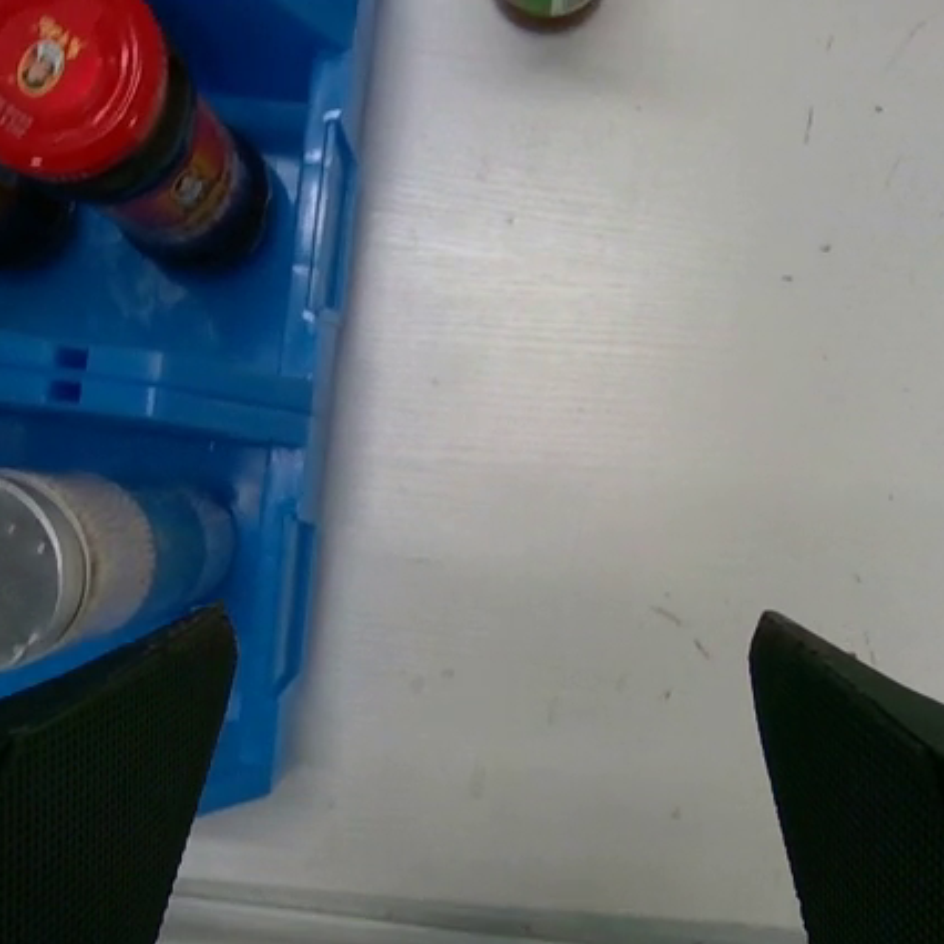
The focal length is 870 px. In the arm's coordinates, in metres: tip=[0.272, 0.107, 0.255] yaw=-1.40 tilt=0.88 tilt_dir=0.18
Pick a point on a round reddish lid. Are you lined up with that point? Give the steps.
Round reddish lid: pixel (49, 74)
Where the gripper would land if lowered straight down: (512, 562)
Error right in the picture: about -0.134 m
Error up in the picture: about 0.147 m
Picture right, in the arm's axes = (cos(yaw), sin(yaw)) = (cos(-1.40), sin(-1.40)) = (0.170, -0.985)
Picture up, in the arm's axes = (-sin(yaw), cos(yaw)) = (0.985, 0.170)
Move = error right * picture right + error up * picture up = -0.134 * (0.170, -0.985) + 0.147 * (0.985, 0.170) = (0.122, 0.157) m
Target = tip + move = (0.272, 0.107) + (0.122, 0.157) = (0.394, 0.264) m
Distance to move = sqrt(0.122^2 + 0.157^2) = 0.199 m
Lined up (within 0.02 m)? 0.199 >= 0.02, so no
